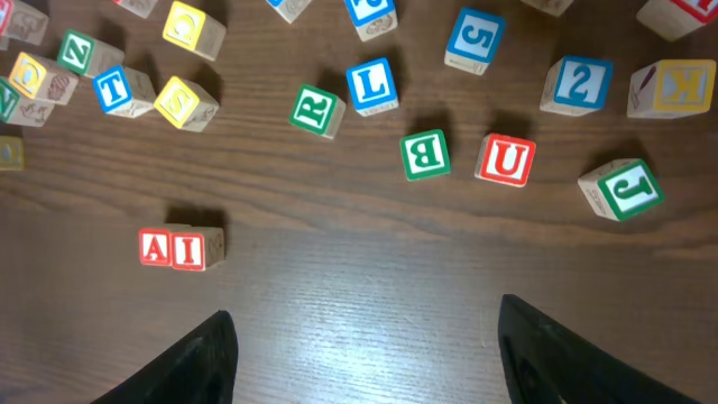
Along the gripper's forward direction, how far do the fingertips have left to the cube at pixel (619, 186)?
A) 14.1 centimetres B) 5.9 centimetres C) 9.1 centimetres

A

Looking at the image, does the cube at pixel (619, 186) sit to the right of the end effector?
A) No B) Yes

B

